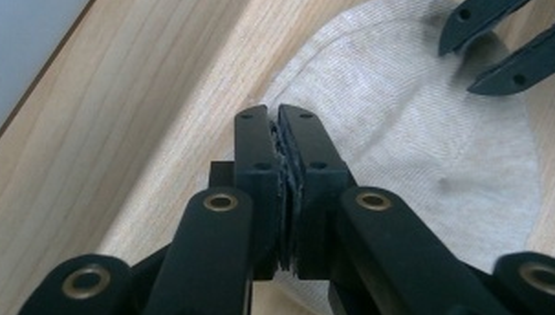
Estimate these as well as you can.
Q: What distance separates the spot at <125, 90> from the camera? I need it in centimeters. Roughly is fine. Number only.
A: 12
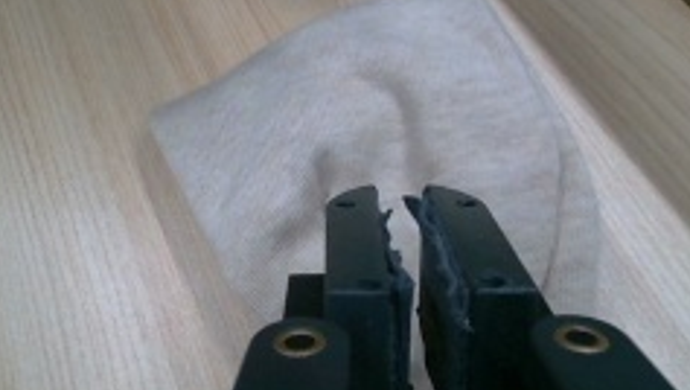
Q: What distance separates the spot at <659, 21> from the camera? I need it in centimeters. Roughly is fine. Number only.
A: 18
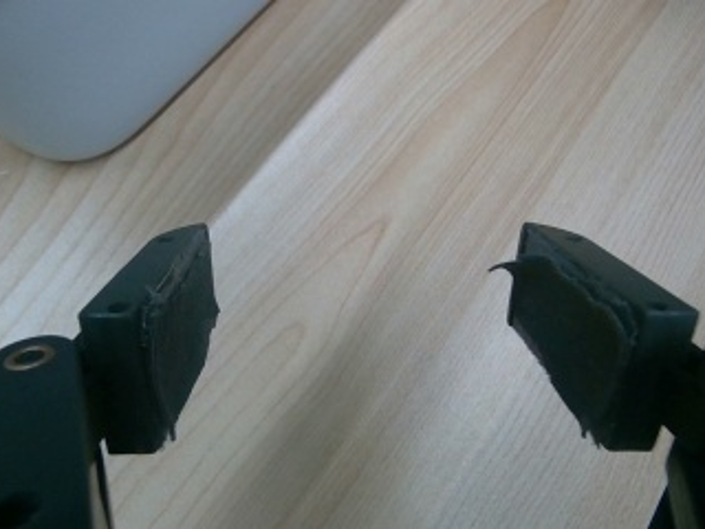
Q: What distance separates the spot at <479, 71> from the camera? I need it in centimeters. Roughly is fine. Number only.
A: 20
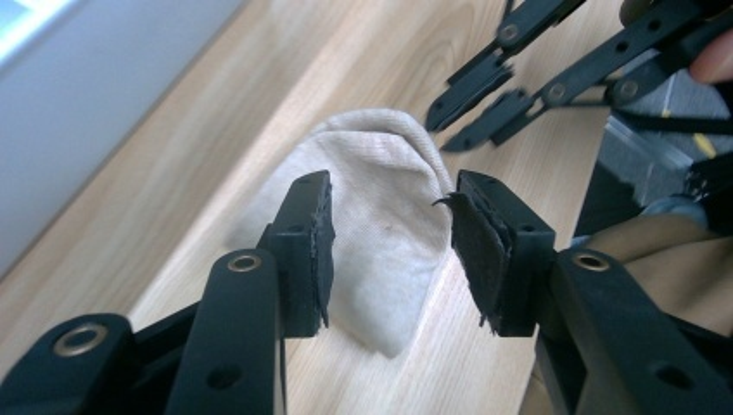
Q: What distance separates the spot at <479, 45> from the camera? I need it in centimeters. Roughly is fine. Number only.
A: 23
